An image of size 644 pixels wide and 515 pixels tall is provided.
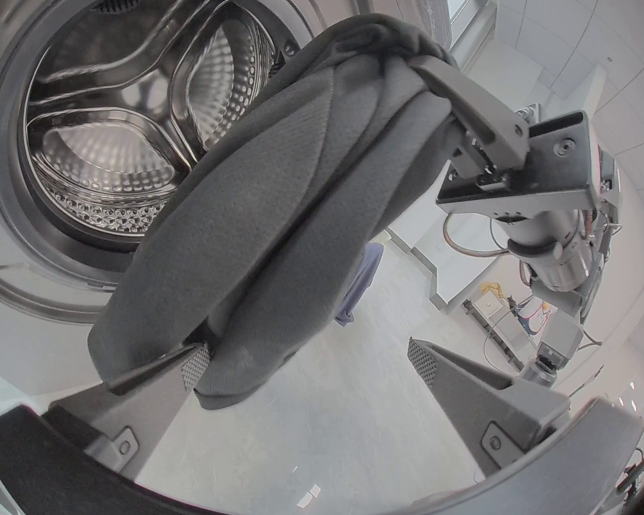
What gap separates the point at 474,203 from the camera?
112 millimetres

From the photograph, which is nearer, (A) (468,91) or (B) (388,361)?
(A) (468,91)

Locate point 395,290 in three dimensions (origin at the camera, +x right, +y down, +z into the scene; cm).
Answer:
(53.6, 24.4, 149.2)

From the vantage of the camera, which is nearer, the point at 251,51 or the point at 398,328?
the point at 251,51

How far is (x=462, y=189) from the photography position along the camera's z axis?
4.67 inches

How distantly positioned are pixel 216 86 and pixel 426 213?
2.260 m

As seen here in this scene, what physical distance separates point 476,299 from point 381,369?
211.9 cm

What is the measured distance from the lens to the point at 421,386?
0.855 m

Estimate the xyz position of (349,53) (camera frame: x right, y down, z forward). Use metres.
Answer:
(0.014, -0.090, 0.068)

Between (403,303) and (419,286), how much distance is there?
2.007ft

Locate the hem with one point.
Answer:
(241, 381)

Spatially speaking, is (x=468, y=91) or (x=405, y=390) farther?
(x=405, y=390)

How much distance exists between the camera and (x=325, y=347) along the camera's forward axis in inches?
28.74

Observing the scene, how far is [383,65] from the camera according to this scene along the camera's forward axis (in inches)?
2.78

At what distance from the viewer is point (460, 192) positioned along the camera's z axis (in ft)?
0.395

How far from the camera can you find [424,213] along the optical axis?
213.9 cm

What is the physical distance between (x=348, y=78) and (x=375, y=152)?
36 mm

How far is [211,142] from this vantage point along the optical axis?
411 millimetres
